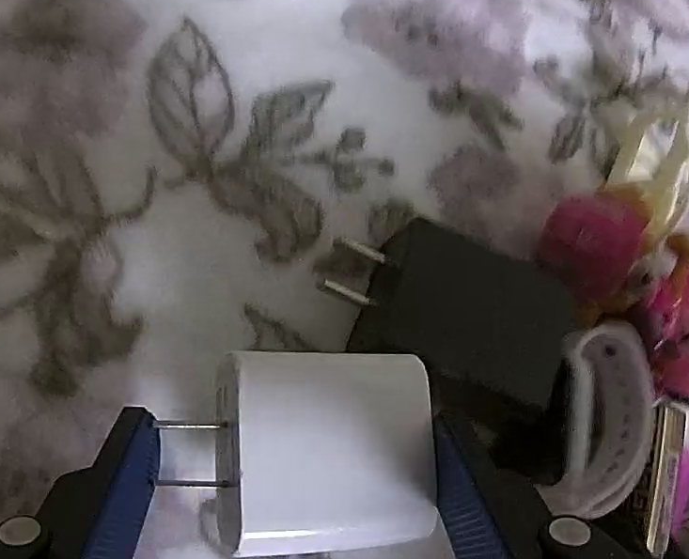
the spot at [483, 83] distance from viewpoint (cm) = 20
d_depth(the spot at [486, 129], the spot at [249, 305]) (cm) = 4
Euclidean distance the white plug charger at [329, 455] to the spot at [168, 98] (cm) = 11
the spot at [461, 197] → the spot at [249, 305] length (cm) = 8
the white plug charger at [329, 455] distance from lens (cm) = 11
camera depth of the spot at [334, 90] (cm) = 18
